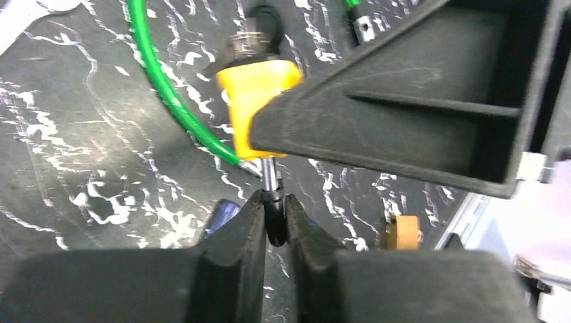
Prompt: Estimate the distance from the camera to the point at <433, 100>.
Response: 8.7 centimeters

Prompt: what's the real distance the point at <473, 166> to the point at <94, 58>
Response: 26.4 centimeters

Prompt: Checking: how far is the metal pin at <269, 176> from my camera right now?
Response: 11.8 centimeters

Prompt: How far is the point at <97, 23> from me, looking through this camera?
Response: 23.2 centimeters

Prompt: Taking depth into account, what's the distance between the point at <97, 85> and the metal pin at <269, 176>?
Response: 19.2 centimeters

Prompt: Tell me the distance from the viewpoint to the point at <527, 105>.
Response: 7.7 centimeters

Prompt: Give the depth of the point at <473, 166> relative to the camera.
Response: 9.2 centimeters

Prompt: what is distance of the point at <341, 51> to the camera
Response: 38.1 centimeters

